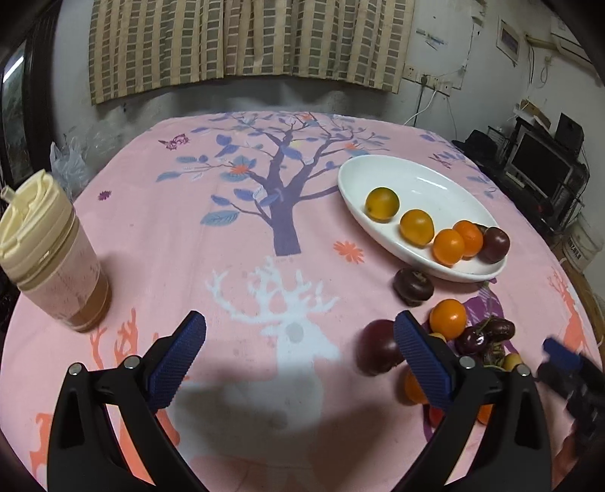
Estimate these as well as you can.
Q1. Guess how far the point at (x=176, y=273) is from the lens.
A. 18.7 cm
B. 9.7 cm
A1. A. 18.7 cm

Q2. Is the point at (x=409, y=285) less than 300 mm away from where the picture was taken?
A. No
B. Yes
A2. B. Yes

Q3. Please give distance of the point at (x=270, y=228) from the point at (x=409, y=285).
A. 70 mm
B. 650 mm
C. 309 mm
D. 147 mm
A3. D. 147 mm

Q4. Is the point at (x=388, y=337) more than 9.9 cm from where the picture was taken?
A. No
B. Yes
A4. B. Yes

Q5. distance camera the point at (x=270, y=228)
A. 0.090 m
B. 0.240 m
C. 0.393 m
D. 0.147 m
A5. B. 0.240 m

